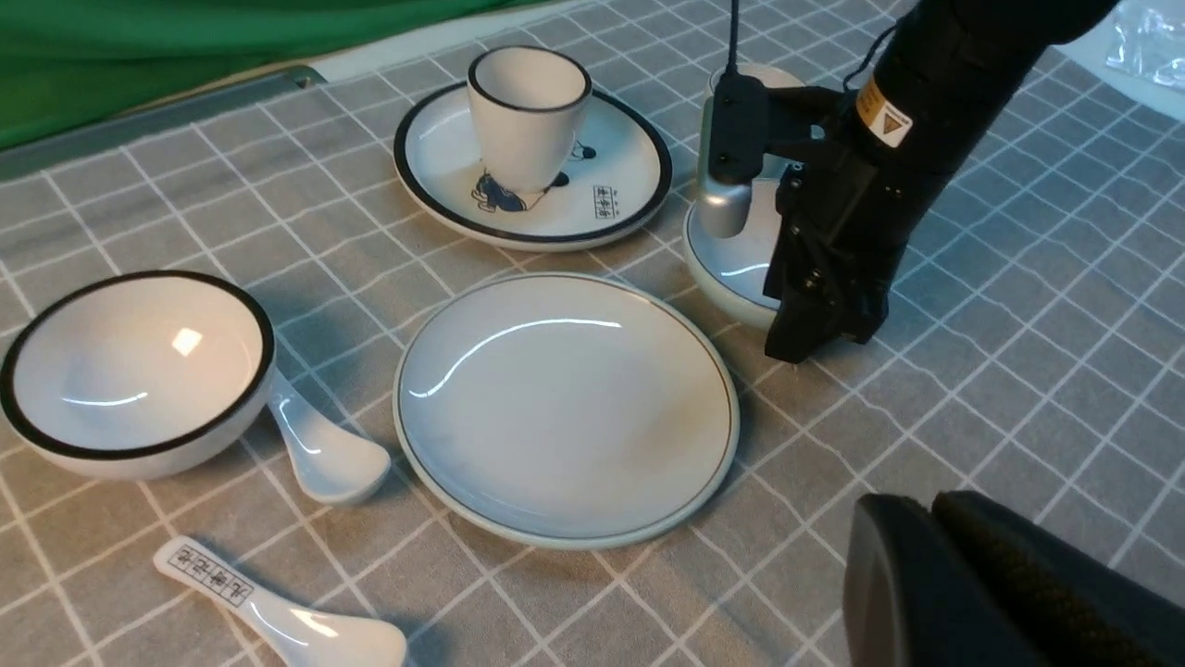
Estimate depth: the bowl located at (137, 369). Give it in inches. 16.0 in
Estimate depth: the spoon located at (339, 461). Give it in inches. 15.9 in
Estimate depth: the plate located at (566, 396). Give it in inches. 17.8 in
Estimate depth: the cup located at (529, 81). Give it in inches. 21.3 in
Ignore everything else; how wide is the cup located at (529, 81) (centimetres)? 6.9 cm
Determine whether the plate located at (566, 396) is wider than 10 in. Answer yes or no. no
